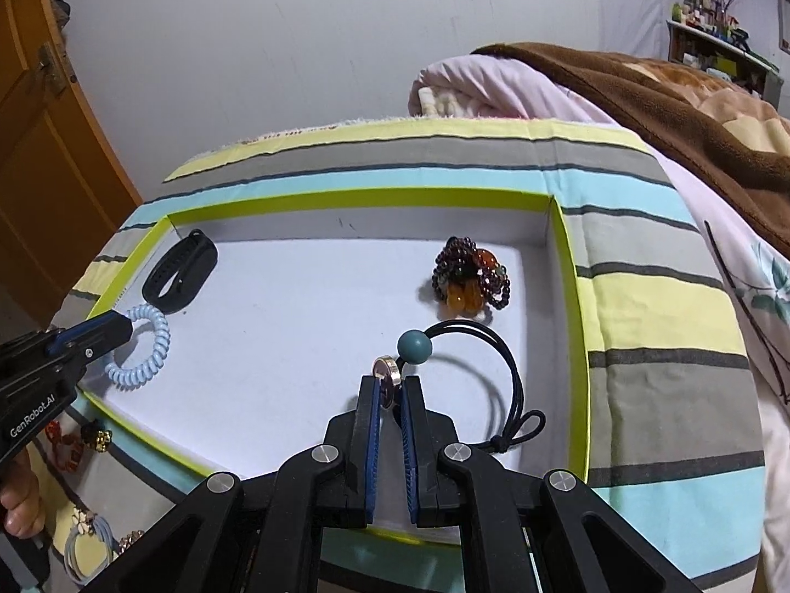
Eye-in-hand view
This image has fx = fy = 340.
If pixel size alone were used to judge real size, would that method underestimate or overestimate the teal bead located at (415, 346) relative to the black wristband? Answer in JSON. Answer: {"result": "overestimate"}
If the wrist turned the camera away from the black wristband, would it be turning left or right? Answer in JSON. Answer: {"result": "right"}
A speaker who always confuses left and right asks for 'the right one' of the teal bead located at (415, 346) and the black wristband in this picture. Which do they actually want, the teal bead located at (415, 346) or the black wristband? Answer in JSON. Answer: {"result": "the black wristband"}
